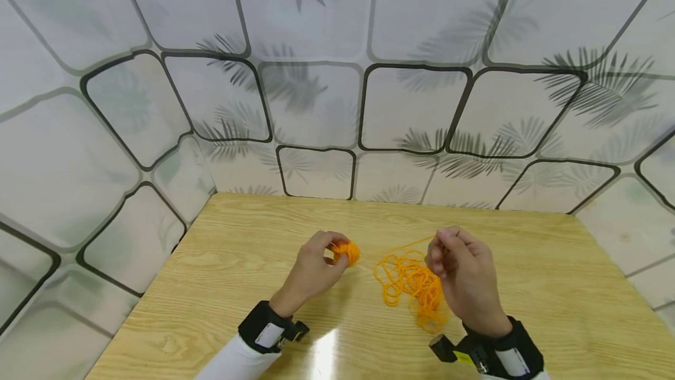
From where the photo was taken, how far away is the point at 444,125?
52.1 cm

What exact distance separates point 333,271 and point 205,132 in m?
0.437

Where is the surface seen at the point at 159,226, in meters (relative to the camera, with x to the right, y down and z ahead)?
(-0.378, 0.088, 0.539)

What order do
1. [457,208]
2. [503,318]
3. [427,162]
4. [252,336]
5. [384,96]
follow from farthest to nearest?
1. [457,208]
2. [427,162]
3. [384,96]
4. [252,336]
5. [503,318]

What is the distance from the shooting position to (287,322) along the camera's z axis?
367mm

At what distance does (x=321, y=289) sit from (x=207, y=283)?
28.7 cm

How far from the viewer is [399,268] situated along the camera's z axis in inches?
21.70

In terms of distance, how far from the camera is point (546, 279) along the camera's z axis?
53.7 cm

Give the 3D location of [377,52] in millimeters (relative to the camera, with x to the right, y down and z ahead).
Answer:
(70, -257, 429)

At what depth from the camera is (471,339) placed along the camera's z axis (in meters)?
0.303

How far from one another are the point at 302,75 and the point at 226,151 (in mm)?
283

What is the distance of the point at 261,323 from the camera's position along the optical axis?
35.0 cm

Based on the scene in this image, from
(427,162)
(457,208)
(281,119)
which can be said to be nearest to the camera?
(281,119)

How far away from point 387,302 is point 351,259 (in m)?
0.146

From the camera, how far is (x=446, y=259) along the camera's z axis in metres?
0.345

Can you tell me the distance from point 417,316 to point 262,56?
1.931 feet

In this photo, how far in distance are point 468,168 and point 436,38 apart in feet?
1.058

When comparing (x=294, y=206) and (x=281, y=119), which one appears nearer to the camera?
(x=281, y=119)

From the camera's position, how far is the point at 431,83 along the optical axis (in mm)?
461

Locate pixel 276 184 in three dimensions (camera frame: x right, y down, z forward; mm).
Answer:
(-165, -16, 694)

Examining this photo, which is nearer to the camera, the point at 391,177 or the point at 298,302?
the point at 298,302

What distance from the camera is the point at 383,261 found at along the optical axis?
56.8cm

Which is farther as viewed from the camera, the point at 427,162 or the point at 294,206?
the point at 294,206
